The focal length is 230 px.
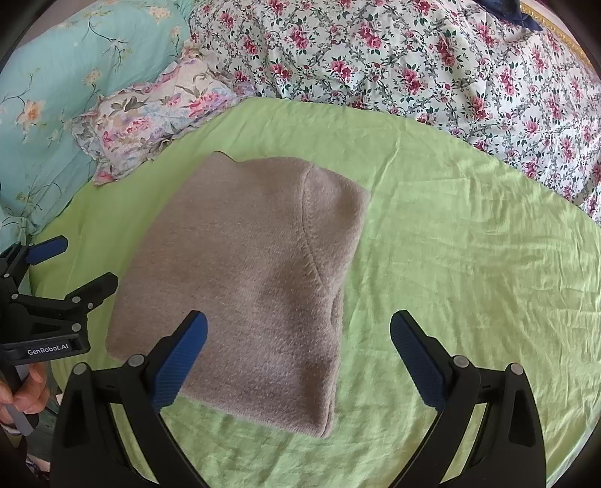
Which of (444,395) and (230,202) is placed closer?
(444,395)

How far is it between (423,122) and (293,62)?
0.304 metres

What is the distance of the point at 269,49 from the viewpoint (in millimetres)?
367

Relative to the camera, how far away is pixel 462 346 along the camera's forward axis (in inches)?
7.10

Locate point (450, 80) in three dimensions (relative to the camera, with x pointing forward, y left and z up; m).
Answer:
(0.280, -0.291, 0.317)

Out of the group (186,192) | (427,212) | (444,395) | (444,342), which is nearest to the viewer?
(444,395)

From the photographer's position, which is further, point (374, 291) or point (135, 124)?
point (135, 124)

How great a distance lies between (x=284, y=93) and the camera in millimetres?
474

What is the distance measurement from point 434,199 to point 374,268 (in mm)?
158

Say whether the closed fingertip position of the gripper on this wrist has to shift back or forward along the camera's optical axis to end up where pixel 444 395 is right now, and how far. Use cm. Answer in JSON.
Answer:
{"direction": "back", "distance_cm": 7.6}

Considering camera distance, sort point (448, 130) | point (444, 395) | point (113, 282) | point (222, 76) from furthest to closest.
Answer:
1. point (222, 76)
2. point (448, 130)
3. point (113, 282)
4. point (444, 395)

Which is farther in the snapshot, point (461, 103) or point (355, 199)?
point (461, 103)

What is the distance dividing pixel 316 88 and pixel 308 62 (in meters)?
0.073

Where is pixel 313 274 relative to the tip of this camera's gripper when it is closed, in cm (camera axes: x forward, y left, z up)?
(4.7, -1.0, 1.6)

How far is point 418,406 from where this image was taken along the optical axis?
0.507ft

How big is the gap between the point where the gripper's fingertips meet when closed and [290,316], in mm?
41

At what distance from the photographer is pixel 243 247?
0.200m

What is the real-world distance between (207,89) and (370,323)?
1.950ft

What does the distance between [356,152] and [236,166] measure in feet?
0.634

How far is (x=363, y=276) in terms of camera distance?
0.239m

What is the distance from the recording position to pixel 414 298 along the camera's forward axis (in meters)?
0.220

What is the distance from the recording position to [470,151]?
0.335 meters

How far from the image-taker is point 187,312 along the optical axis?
17.2cm

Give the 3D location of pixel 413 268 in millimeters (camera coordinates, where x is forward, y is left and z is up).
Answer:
(242, -133, -24)

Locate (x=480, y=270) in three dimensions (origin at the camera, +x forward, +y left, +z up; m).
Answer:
(0.232, -0.237, -0.030)

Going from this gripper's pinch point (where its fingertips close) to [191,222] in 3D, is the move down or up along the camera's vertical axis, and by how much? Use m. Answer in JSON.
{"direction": "up", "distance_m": 0.063}

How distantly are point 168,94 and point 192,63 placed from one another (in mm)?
128
